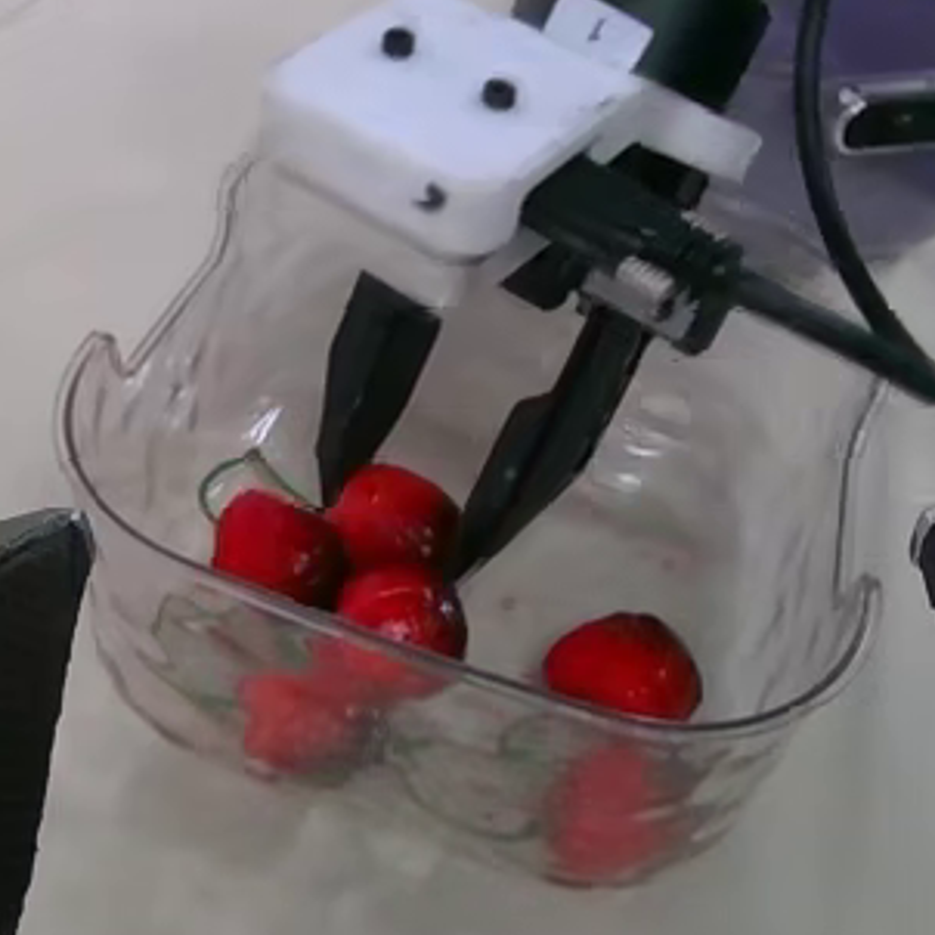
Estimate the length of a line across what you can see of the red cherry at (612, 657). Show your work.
True span ≈ 3.2 cm
Opposite edges: (557, 641), (699, 683)
Apparent span = √((699 − 557)² + (683 − 641)²) = 148 px
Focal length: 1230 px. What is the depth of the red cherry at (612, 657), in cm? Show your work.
Distance = focal length × true span ÷ apparent span = 1230 × 3.2 ÷ 148 = 26.6 cm
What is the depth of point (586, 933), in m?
0.239
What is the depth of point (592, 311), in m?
0.246
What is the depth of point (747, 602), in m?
0.302
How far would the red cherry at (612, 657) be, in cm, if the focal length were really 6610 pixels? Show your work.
Distance = focal length × true span ÷ apparent span = 6610 × 3.2 ÷ 148 = 142.9 cm
